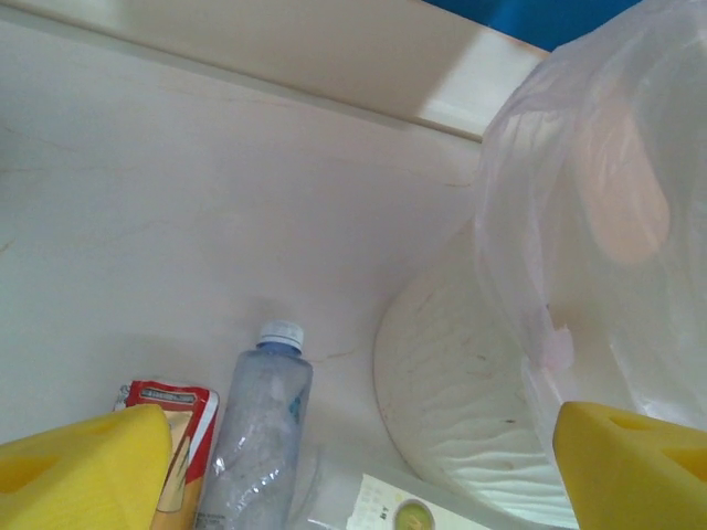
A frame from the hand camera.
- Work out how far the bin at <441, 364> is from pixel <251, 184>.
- 0.246 metres
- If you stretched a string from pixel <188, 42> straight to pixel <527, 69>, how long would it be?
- 0.382 metres
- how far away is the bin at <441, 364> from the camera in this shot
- 0.276 metres
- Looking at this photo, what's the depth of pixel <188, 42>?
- 0.458 metres
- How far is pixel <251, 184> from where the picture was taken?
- 0.410 metres
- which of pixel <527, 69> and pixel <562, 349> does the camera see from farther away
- pixel <527, 69>
